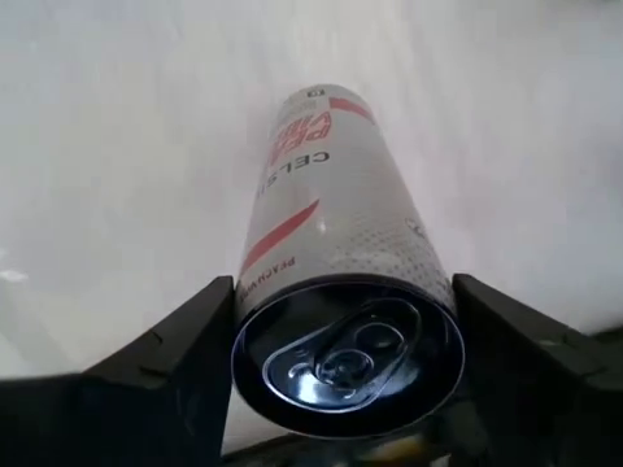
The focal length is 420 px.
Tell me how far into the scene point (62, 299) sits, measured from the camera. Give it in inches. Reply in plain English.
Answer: The range from the camera to point (62, 299) is 11.5 in.
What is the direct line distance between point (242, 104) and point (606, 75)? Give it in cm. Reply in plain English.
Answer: Taking depth into account, point (242, 104) and point (606, 75) are 23.5 cm apart.
